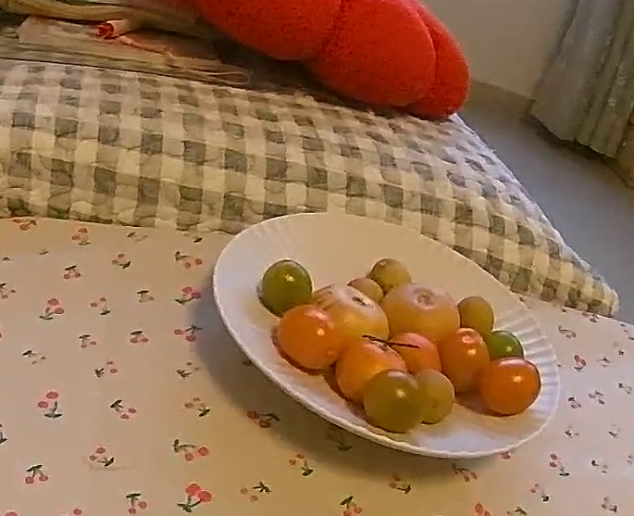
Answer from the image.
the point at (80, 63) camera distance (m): 0.55
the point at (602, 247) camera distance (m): 1.80
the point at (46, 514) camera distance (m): 0.27
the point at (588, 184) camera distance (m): 2.20
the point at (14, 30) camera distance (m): 0.57
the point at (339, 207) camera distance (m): 0.51
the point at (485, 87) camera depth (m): 2.54
